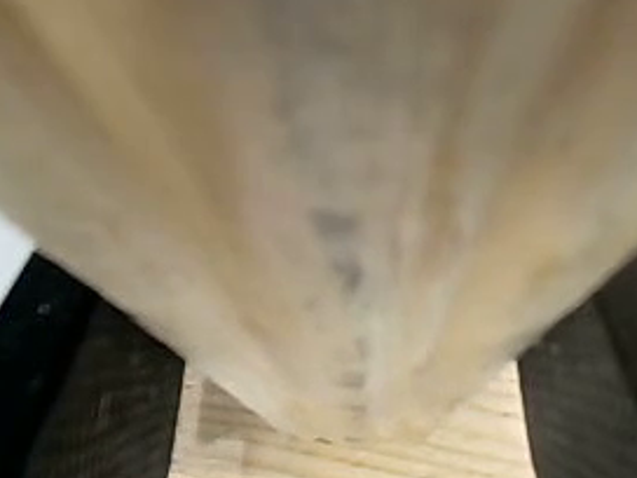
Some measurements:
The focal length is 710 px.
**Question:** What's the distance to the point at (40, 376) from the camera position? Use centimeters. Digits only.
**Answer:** 6.6

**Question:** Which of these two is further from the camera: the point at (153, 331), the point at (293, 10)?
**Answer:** point at (153, 331)

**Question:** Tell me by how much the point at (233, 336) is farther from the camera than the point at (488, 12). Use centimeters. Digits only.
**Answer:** 2.7

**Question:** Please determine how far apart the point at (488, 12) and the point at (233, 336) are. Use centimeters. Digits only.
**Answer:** 4.3

